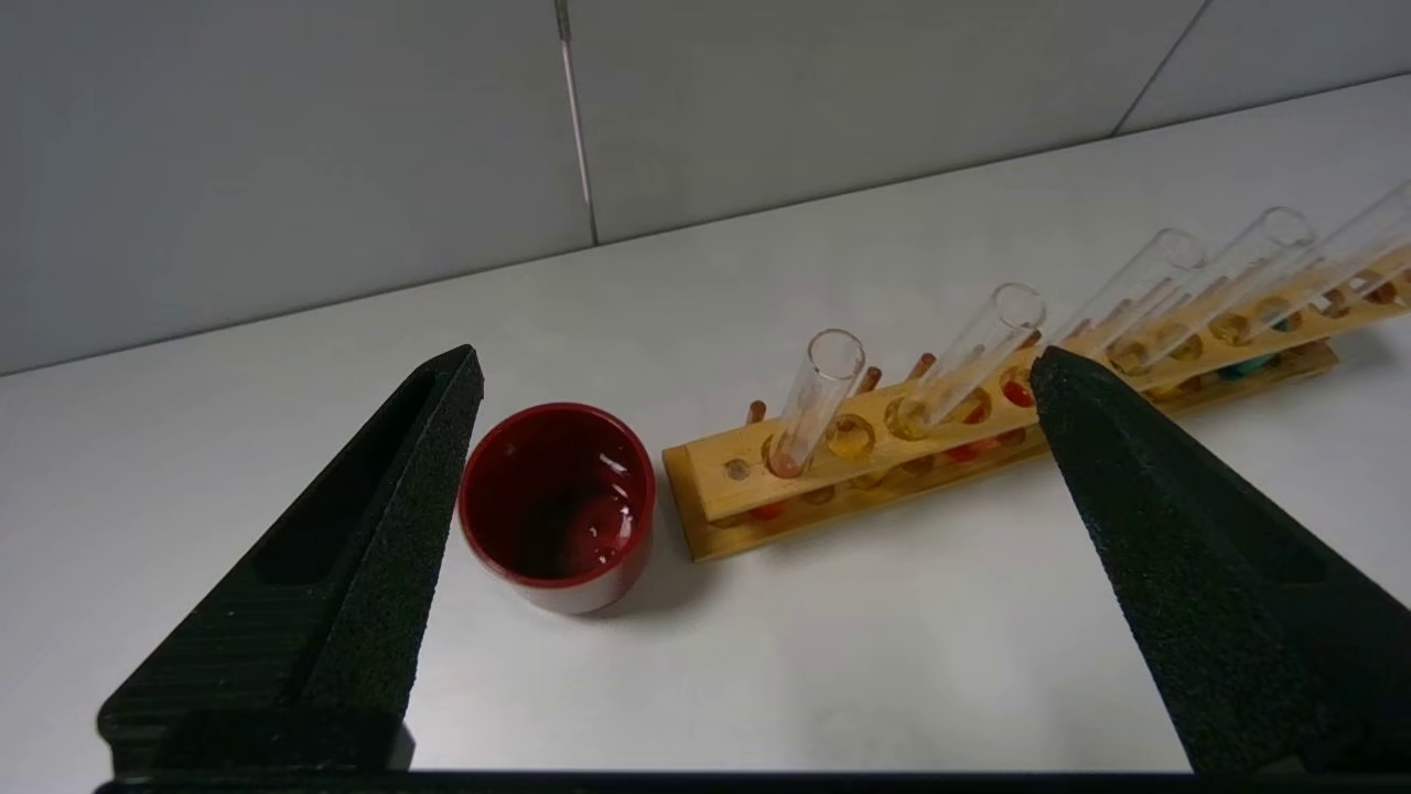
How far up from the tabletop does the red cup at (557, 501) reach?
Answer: 3.3 inches
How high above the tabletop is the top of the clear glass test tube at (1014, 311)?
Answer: 7.1 inches
